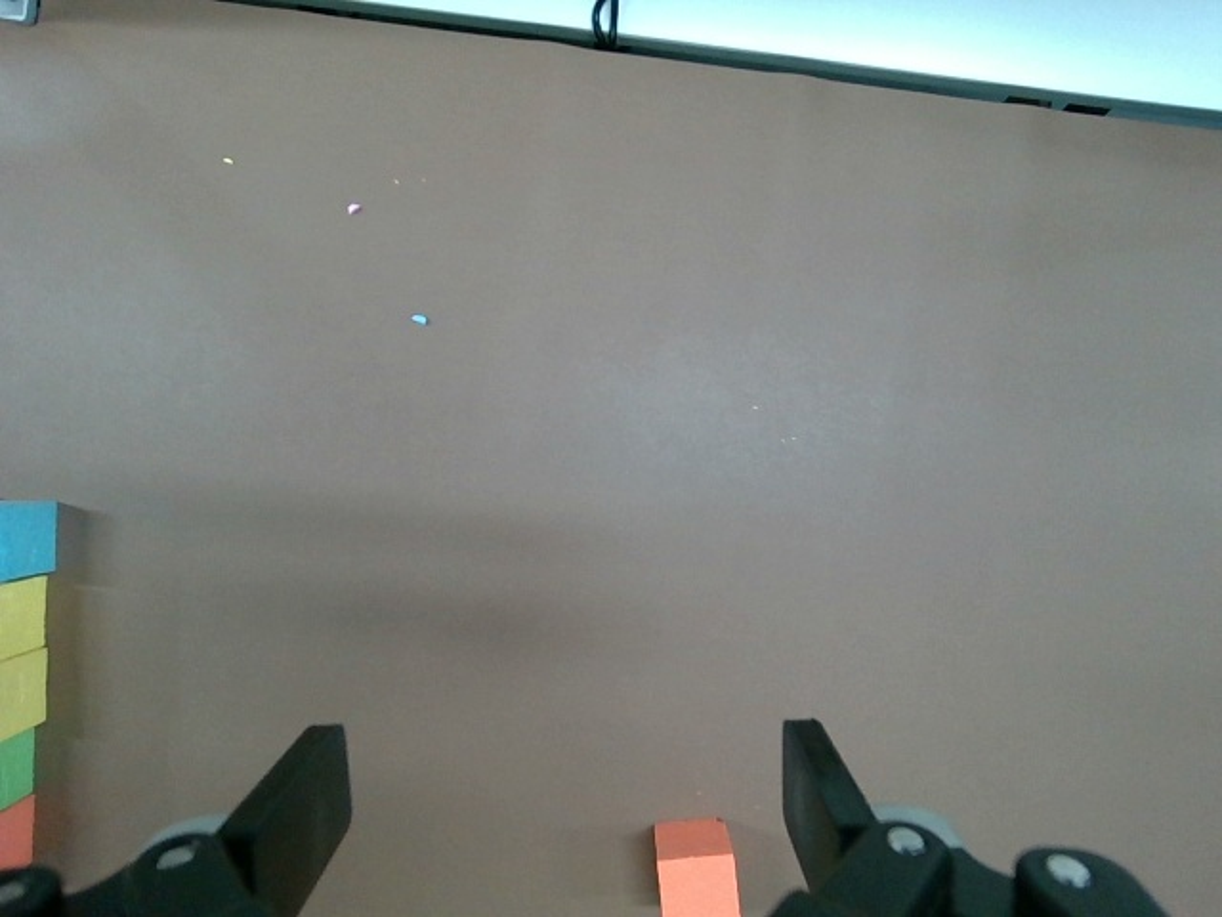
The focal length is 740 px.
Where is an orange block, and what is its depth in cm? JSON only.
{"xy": [697, 879], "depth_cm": 56.8}
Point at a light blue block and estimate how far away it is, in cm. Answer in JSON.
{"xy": [27, 524], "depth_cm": 58.5}
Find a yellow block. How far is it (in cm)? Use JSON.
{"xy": [23, 600], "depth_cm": 59.4}
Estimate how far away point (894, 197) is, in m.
0.614
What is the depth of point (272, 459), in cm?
61.4
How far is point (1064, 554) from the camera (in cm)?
62.0
